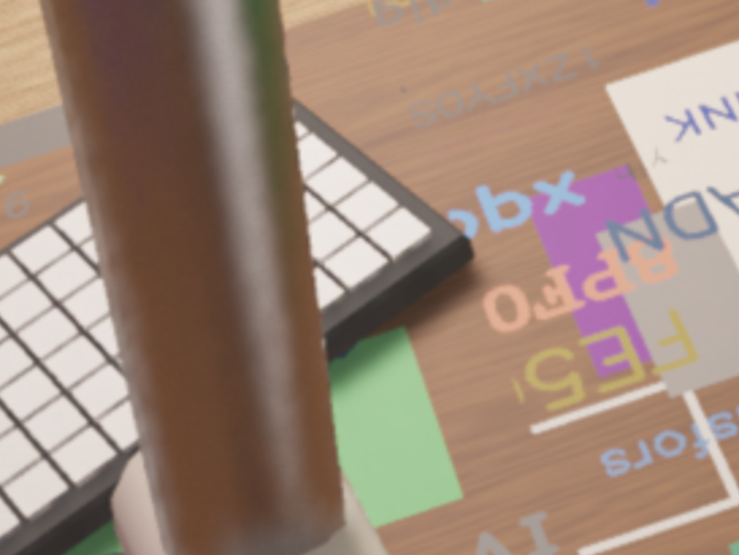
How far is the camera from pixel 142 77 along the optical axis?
37.6 centimetres

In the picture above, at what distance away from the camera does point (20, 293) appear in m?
0.753

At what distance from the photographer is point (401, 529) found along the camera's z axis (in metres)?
0.666

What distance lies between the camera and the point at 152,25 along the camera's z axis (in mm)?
368

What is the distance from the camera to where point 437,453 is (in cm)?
68.3

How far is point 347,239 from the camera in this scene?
2.409 feet
